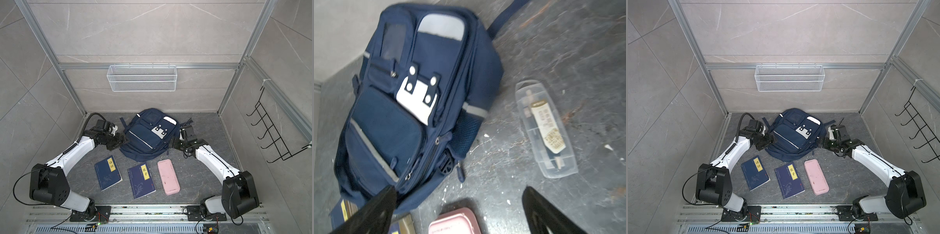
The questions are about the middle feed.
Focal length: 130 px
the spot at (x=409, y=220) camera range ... 27.4 cm.
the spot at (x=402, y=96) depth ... 27.1 cm.
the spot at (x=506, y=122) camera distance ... 23.5 cm.
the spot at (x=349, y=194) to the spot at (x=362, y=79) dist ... 27.2 cm.
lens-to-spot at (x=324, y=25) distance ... 35.5 cm.
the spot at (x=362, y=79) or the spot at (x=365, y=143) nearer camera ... The spot at (x=365, y=143).
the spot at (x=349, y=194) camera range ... 28.0 cm.
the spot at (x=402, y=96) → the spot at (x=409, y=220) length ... 25.3 cm.
